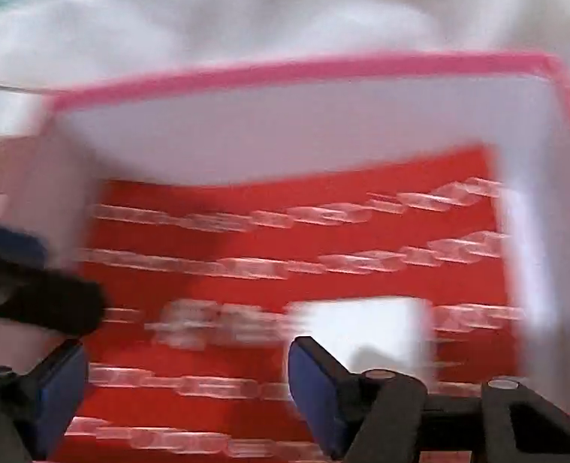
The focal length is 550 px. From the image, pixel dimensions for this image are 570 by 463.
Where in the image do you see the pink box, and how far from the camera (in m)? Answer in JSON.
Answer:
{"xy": [304, 67], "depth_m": 0.277}

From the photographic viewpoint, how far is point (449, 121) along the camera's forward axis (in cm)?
29.7

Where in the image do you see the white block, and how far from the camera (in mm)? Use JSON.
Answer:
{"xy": [365, 326], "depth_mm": 266}

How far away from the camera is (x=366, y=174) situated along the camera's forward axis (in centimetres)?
32.5

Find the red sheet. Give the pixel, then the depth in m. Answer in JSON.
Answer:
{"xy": [268, 229], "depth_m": 0.318}

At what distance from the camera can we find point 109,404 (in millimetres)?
261

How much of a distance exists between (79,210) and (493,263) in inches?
9.32

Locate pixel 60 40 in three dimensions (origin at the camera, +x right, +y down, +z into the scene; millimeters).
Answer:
(-181, -159, 416)

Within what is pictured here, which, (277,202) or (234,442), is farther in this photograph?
(277,202)

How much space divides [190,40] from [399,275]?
0.234m

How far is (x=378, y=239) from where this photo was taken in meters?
0.300

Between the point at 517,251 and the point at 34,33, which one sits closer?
the point at 517,251

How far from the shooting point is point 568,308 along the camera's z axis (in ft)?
0.836

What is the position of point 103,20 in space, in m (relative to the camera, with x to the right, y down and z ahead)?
(-0.135, -0.164, 0.393)

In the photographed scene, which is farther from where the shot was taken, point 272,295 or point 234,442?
point 272,295

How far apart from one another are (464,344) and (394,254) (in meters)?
0.063

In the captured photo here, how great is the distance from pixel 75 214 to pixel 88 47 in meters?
0.175

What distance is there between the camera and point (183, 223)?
33.1cm

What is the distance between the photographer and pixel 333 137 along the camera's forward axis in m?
0.314

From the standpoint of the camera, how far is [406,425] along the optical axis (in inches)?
3.29
